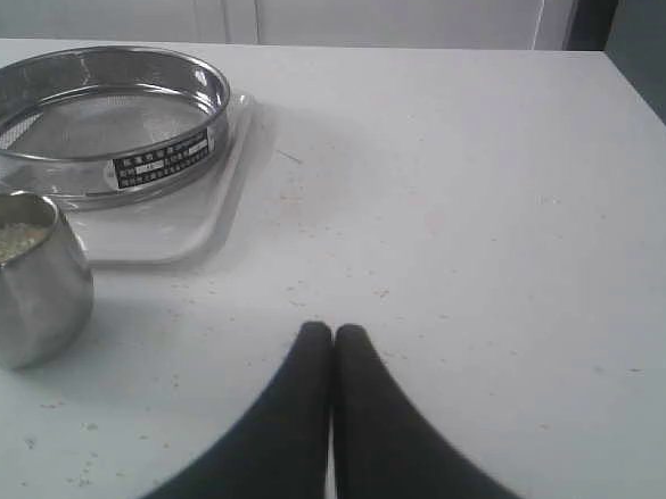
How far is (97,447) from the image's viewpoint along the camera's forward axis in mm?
283

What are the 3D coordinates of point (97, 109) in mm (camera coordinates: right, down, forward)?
(-223, -133, 529)

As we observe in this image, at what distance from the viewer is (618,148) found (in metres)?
0.49

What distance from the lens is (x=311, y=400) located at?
0.09 metres

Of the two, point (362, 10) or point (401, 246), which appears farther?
point (362, 10)

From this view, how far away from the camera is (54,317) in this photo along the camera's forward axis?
0.987ft

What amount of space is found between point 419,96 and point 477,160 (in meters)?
0.14

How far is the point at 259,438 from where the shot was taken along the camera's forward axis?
7.6 cm

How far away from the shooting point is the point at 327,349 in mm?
106

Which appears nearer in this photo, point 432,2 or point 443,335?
point 443,335

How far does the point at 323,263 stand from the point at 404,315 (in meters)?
0.07

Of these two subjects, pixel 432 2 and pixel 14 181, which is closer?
pixel 14 181

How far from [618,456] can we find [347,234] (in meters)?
0.21

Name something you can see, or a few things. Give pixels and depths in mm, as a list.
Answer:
- small steel cup (21, 280): 277 mm
- round steel sieve (95, 123): 515 mm
- white tray (188, 224): 414 mm

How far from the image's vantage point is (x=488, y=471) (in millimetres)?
269

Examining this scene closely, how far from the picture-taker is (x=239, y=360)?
0.32 metres

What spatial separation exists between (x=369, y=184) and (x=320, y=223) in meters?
0.06

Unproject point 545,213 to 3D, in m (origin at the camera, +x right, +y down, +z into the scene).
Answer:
(0.159, -0.027, 0.421)
